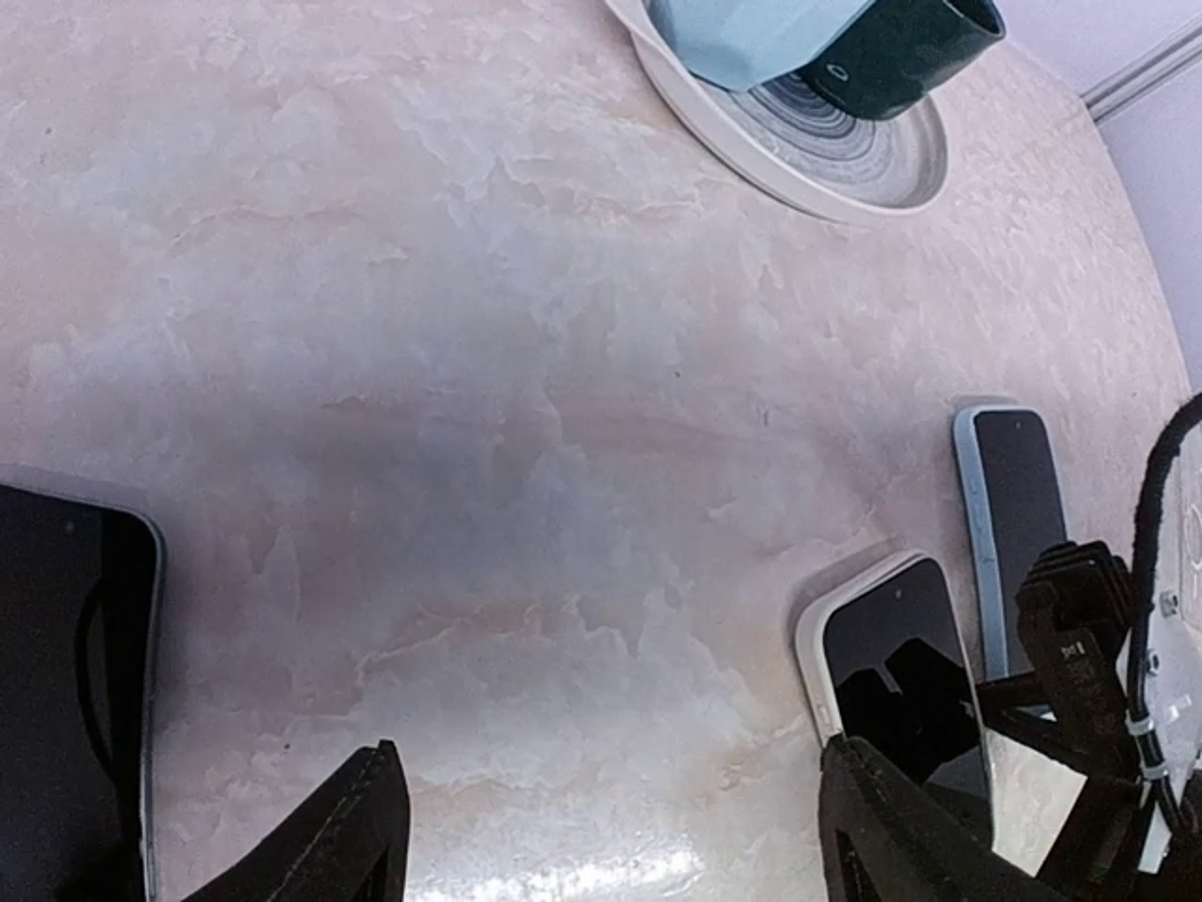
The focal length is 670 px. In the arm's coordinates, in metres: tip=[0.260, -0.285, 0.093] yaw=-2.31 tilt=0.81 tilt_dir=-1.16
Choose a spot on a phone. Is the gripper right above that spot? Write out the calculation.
Phone: at (883, 658)
Spot straight below the gripper: (486, 716)
Offset right in the image ≈ 0.137 m
Offset up in the image ≈ 0.007 m
Image right, in the arm's axes = (cos(yaw), sin(yaw)) = (cos(-2.31), sin(-2.31)) = (-0.674, -0.739)
Image up, in the arm's axes = (-sin(yaw), cos(yaw)) = (0.739, -0.674)
Move = offset right × image right + offset up × image up = 0.137 × (-0.674, -0.739) + 0.007 × (0.739, -0.674) = (-0.087, -0.106) m
New position = tip + move = (0.260, -0.285) + (-0.087, -0.106) = (0.173, -0.391) m
Length of the move = √((-0.087)² + (-0.106)²) = 0.137 m
Lined up (within 0.02 m)? 0.137 ≥ 0.02, so no
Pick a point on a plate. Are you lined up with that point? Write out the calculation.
Plate: at (840, 168)
Spot straight below the gripper: (486, 716)
Offset right in the image ≈ 0.153 m
Offset up in the image ≈ 0.219 m
Image right, in the arm's axes = (cos(yaw), sin(yaw)) = (cos(-2.31), sin(-2.31)) = (-0.674, -0.739)
Image up, in the arm's axes = (-sin(yaw), cos(yaw)) = (0.739, -0.674)
Move = offset right × image right + offset up × image up = 0.153 × (-0.674, -0.739) + 0.219 × (0.739, -0.674) = (0.059, -0.261) m
New position = tip + move = (0.260, -0.285) + (0.059, -0.261) = (0.319, -0.546) m
Length of the move = √(0.059² + (-0.261)²) = 0.268 m
Lined up (within 0.02 m)? 0.268 ≥ 0.02, so no
